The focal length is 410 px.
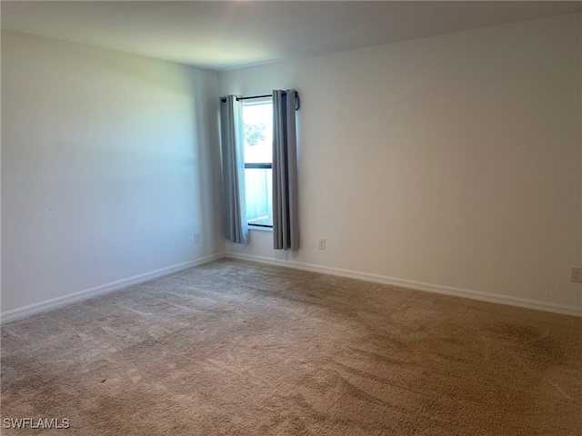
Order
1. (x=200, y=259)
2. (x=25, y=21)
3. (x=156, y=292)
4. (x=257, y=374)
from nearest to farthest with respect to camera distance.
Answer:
(x=257, y=374), (x=25, y=21), (x=156, y=292), (x=200, y=259)

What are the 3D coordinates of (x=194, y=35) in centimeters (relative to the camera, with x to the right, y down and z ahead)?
(-82, -155, 347)

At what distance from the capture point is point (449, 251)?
12.4ft

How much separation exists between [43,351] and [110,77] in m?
2.57

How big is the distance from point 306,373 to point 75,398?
1305 mm

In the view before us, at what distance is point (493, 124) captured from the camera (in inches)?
136

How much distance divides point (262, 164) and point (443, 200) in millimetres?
2184

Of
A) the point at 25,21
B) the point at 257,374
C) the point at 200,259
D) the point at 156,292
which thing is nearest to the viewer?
the point at 257,374

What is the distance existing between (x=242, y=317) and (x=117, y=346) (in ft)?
3.13

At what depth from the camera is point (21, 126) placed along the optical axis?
3.38 m

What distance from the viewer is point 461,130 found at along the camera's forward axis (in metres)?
3.60

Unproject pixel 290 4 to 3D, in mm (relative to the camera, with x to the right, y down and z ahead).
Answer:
(-3, -1449, 2766)

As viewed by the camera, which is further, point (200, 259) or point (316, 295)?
point (200, 259)

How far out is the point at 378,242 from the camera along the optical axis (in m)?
4.16

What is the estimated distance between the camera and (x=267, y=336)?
9.83 ft

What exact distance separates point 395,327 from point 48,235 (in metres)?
3.04

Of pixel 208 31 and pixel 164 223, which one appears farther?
pixel 164 223

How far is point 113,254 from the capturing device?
4.11 m

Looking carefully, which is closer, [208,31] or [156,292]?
[208,31]

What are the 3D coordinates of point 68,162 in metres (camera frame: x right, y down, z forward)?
(-2.01, -0.51, 3.70)

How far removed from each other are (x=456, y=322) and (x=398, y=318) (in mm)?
434

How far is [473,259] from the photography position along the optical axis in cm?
367

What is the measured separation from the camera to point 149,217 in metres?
4.43
